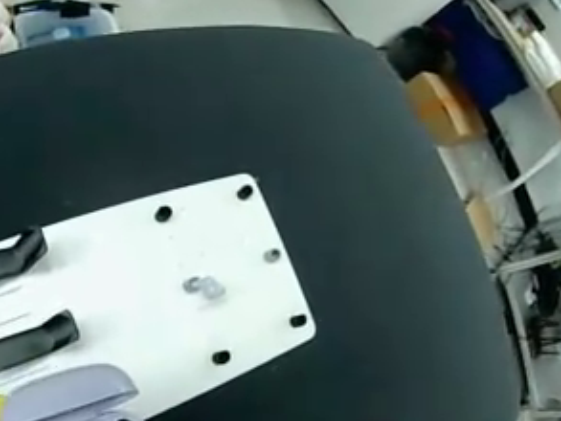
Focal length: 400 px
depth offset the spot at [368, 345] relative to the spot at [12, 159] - 0.123 meters.
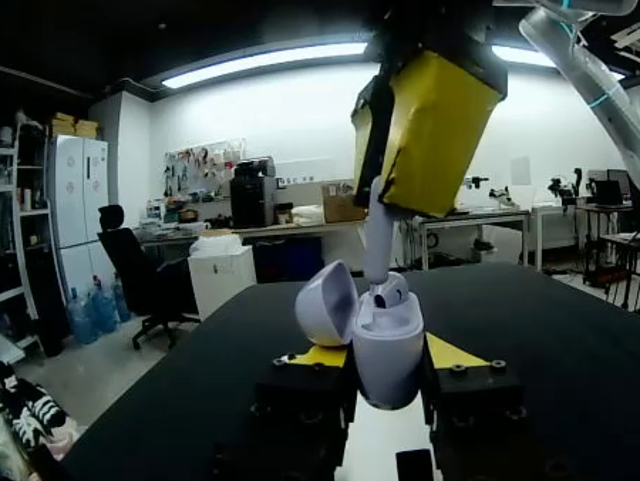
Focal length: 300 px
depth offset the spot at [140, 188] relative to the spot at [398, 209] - 3.210 meters.
